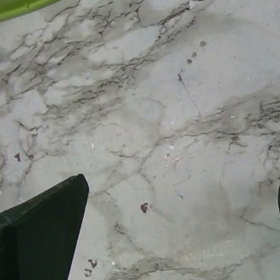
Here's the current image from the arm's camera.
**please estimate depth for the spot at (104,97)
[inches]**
13.0 in

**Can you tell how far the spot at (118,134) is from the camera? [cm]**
32.3 cm

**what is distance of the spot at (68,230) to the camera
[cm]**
13.7 cm

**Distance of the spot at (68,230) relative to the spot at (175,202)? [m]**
0.172 m

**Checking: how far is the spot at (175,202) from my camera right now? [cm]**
29.7 cm

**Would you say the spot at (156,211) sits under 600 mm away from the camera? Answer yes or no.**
Yes

